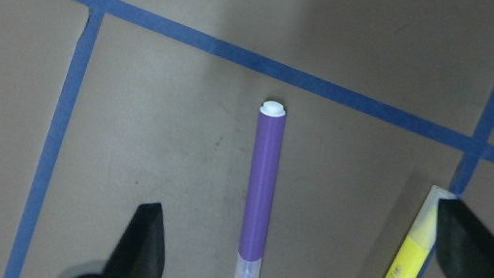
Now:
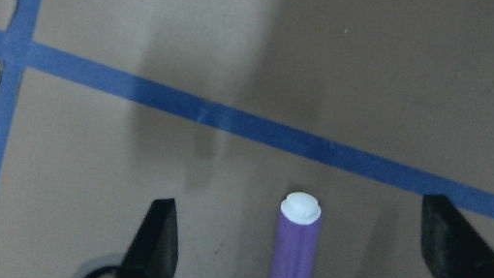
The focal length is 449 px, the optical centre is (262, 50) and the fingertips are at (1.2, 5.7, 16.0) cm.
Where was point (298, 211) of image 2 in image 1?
[271, 111]
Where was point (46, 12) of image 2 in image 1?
out of view
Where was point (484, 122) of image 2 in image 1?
[389, 59]
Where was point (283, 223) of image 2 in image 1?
[261, 117]
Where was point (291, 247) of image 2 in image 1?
[265, 134]
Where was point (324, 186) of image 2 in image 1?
[288, 98]
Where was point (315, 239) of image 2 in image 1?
[281, 130]
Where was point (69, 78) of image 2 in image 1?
[131, 21]
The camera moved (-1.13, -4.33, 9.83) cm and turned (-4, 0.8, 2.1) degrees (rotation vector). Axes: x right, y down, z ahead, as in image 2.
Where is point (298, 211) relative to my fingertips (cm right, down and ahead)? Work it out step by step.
In image 1: (271, 111)
Lens distortion: small
Without the rotation = (271, 111) rotated by (4, -0.8, -2.1) degrees = (266, 79)
Shift in y = 79 - 211 = -132 px
Pixels from centre = 79 - 50 = 29 px
Depth = (focal length * move down - pixels from centre * move ahead) / shift = (449 * (-4.33) - 29 * 9.83) / (-132) = (-1944.17 - 285.07) / (-132) = -2229.24 / (-132) = 16.9 cm
Right of the camera = (x - centre x) * depth / focal length = (298 - 262) * 16.9 / 449 = 1.4 cm
Down from the camera = (y - centre y) * depth / focal length = (211 - 50) * 16.9 / 449 = 6.1 cm
Offset = (right, down, depth) - fingertips = (1.4, 6.1, 16.9) - (1.2, 5.7, 16.0) = (0.2, 0.4, 0.9) cm
Is that point where the fingertips would close? maybe
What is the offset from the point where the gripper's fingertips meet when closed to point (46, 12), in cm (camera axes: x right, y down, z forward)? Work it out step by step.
In image 1: out of view, so can't triangulate
Estimated depth: about 16.0 cm
Right of the camera = (x - centre x) * depth / focal length = (46 - 262) * 16.0 / 449 = -7.7 cm
Down from the camera = (y - centre y) * depth / focal length = (12 - 50) * 16.0 / 449 = -1.4 cm
Offset = (right, down, depth) - fingertips = (-7.7, -1.4, 16.0) - (1.2, 5.7, 16.0) = (-8.9, -7.1, 0.0) cm
Is that point where the fingertips would close? no
